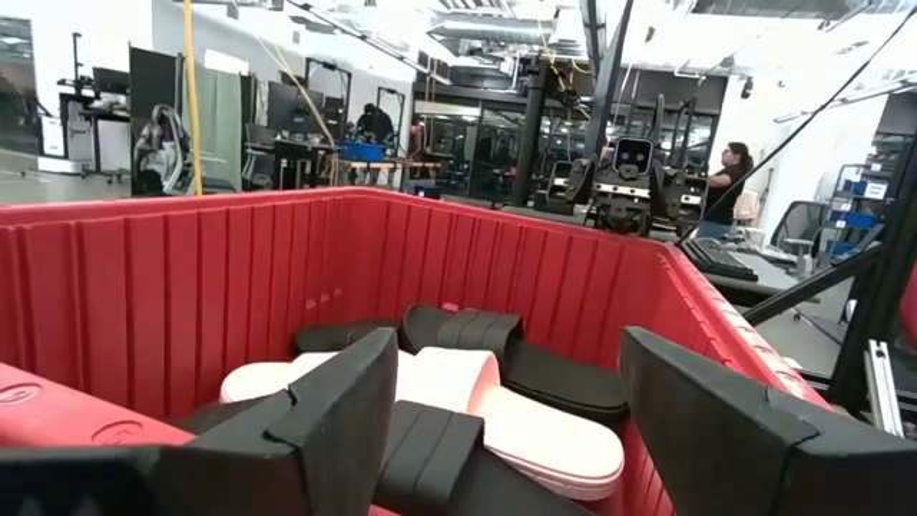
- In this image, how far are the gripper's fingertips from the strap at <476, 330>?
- 38.9 centimetres
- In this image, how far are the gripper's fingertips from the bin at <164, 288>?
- 36.9 centimetres
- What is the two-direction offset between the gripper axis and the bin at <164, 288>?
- left 25.5 centimetres; down 9.3 centimetres
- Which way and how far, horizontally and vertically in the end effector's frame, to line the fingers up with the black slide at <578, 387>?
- right 10.9 centimetres; down 23.0 centimetres
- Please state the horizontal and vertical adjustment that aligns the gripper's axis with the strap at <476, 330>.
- right 0.4 centimetres; down 18.1 centimetres
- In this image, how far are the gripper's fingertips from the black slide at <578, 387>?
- 40.1 centimetres
